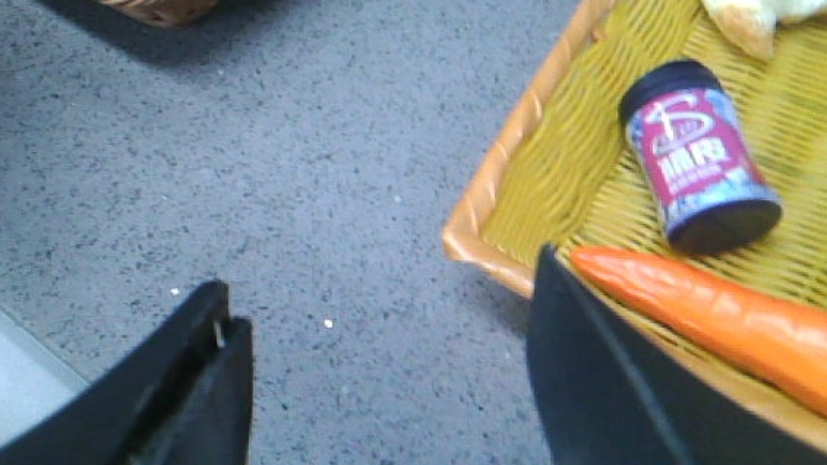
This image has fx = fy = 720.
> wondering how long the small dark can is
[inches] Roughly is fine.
3 in
